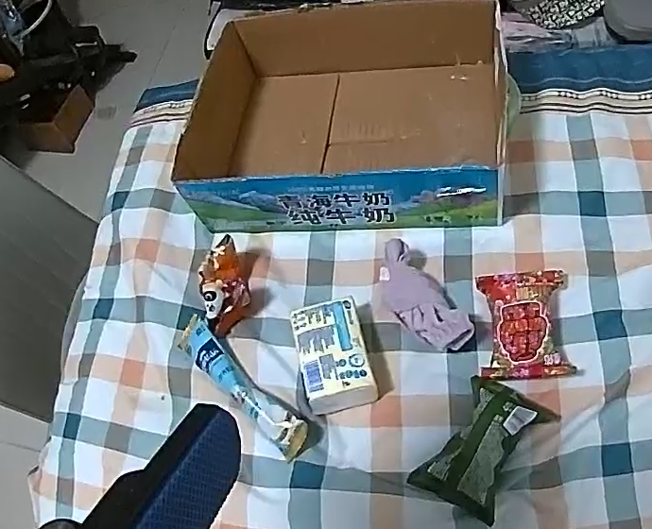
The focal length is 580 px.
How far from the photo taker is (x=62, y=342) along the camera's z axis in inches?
41.58

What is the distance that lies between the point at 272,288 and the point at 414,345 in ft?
0.538

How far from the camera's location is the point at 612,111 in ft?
2.016

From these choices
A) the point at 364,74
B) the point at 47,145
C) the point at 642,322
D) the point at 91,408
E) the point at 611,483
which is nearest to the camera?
the point at 611,483

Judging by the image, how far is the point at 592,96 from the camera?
63.1cm

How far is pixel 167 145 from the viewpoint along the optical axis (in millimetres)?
756

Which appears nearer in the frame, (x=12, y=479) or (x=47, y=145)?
(x=12, y=479)

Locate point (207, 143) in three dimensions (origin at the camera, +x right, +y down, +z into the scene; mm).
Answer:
(-141, -136, 656)

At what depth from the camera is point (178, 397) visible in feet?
1.916

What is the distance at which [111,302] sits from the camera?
672 millimetres

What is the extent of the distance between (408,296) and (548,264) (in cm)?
14.7

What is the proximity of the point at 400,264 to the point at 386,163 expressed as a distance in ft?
0.503

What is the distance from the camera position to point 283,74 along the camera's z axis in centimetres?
76.4

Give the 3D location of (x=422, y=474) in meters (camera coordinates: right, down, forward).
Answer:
(0.077, 0.182, 0.478)

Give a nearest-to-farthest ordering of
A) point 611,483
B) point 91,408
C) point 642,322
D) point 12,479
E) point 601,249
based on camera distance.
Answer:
point 611,483, point 642,322, point 601,249, point 91,408, point 12,479

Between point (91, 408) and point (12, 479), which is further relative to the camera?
point (12, 479)

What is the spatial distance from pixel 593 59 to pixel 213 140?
1.612ft

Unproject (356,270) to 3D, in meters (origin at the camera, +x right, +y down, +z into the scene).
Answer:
(0.032, 0.006, 0.607)

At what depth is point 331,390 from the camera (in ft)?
1.660

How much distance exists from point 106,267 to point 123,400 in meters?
0.183

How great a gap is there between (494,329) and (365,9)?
1.319 feet

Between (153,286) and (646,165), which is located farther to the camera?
(153,286)

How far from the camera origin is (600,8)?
1141mm
